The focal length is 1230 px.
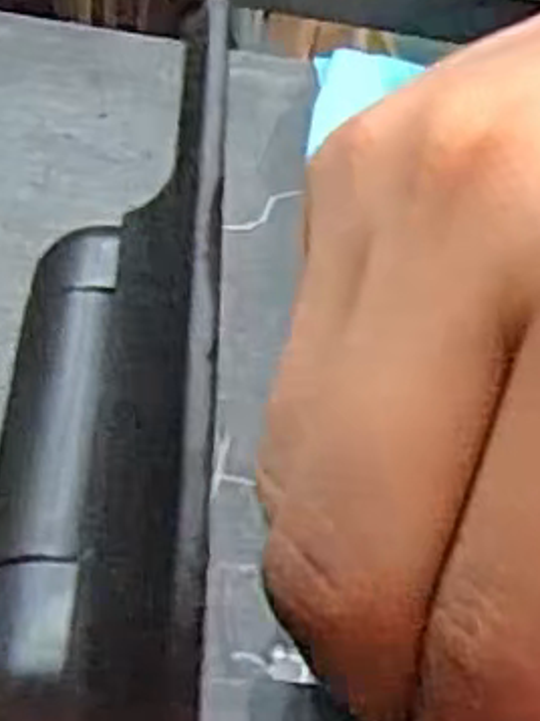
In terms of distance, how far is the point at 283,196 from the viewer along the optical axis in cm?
26.3

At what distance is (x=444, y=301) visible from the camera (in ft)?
0.438

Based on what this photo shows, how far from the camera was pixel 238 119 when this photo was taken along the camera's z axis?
0.280 meters

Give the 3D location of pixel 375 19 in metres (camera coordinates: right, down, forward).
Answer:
(0.030, -0.095, 0.336)

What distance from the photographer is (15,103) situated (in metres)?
0.278

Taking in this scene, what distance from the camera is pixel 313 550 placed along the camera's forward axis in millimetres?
138

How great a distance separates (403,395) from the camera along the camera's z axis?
0.442ft

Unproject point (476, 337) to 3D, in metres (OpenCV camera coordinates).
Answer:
(0.022, -0.003, 0.132)

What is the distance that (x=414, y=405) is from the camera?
134 millimetres

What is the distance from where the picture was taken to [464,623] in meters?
0.135

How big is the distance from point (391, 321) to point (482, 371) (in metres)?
0.011

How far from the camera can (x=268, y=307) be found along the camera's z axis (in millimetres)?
243

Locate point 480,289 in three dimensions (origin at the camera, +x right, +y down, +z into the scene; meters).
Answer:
(0.022, -0.008, 0.132)
